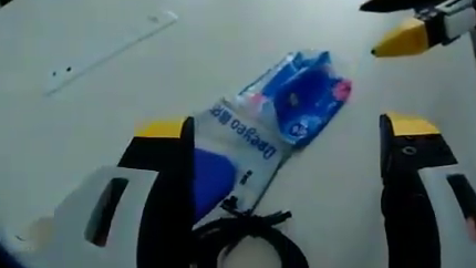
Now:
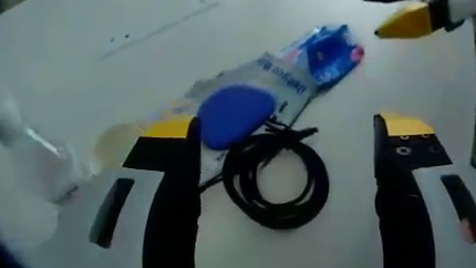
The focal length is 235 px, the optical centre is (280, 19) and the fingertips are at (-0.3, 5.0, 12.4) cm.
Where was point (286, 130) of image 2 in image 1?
[248, 215]
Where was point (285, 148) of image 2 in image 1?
[250, 236]
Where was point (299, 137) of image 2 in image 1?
[267, 223]
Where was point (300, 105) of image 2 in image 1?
[268, 175]
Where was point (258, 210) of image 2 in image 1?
out of view
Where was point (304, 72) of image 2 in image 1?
[273, 127]
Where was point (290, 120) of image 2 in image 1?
[254, 199]
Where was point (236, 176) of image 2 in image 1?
[192, 265]
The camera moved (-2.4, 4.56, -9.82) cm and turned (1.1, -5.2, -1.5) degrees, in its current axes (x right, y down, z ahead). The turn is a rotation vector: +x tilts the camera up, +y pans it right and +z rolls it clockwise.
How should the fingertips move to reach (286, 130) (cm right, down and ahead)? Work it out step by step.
Same point in image 1: (248, 215)
Lens distortion: too large to triangulate
Depth ~ 24.6 cm
Right of the camera ~ 0.6 cm
Down from the camera ~ 12.5 cm
From the fingertips = (right, down, depth) - fingertips = (0.6, 12.5, 24.6) - (-0.3, 5.0, 12.4) = (0.9, 7.5, 12.2) cm
Between the fingers? no
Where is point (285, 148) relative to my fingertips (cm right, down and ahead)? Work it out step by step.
Same point in image 1: (250, 236)
Lens distortion: too large to triangulate
Depth ~ 24.1 cm
Right of the camera ~ 0.5 cm
Down from the camera ~ 14.9 cm
From the fingertips = (right, down, depth) - fingertips = (0.5, 14.9, 24.1) - (-0.3, 5.0, 12.4) = (0.8, 9.9, 11.7) cm
Between the fingers? no
